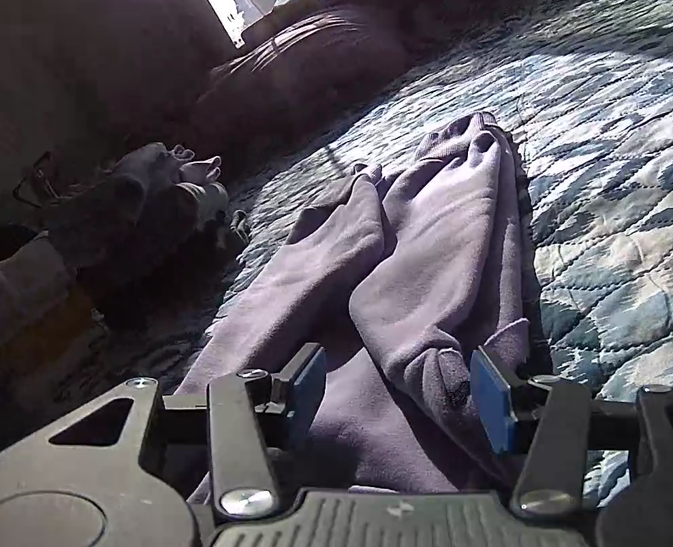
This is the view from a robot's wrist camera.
camera range to the spot at pixel column 595, row 27: 664mm
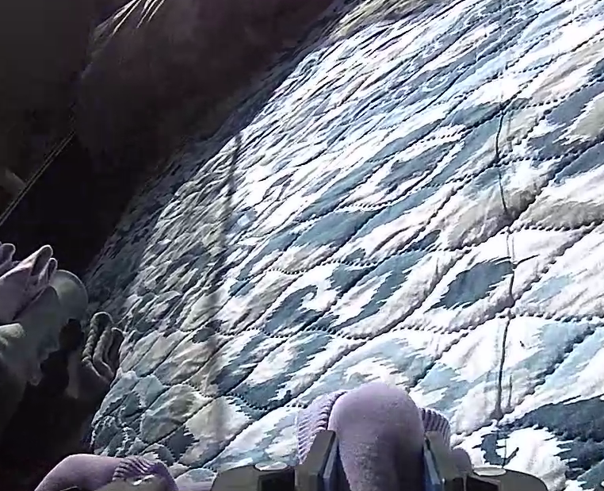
camera range to the spot at pixel column 116, row 268: 838mm
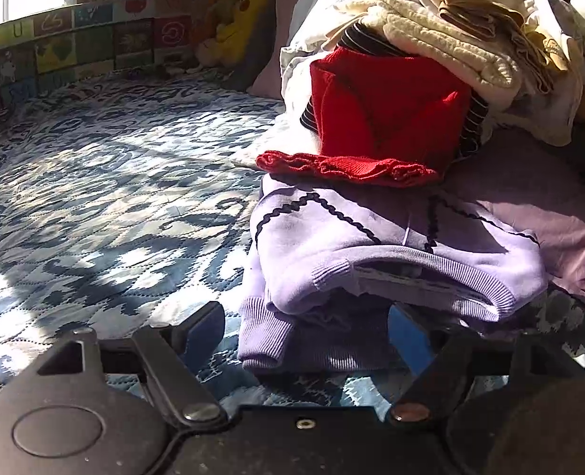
camera range to the spot at pixel column 574, row 135: 357mm
